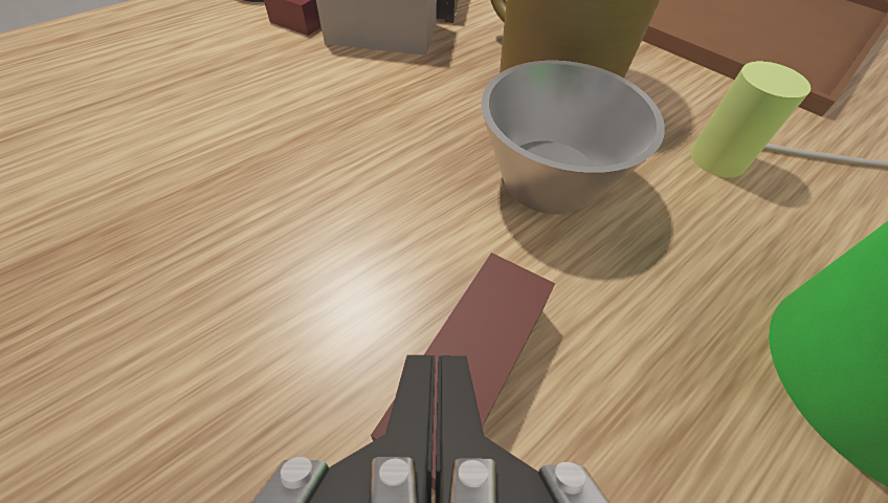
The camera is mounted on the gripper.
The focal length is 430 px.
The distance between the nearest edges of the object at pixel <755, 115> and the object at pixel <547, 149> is 1.8 inches.
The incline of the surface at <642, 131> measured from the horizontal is 71°.
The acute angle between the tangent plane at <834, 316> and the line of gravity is 0°.
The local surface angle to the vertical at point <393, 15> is 0°.
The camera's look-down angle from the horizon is 54°.
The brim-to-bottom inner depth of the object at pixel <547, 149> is 1.4 inches.
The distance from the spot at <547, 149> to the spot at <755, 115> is 3.8 inches.
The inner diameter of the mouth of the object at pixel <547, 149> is 2.9 inches.
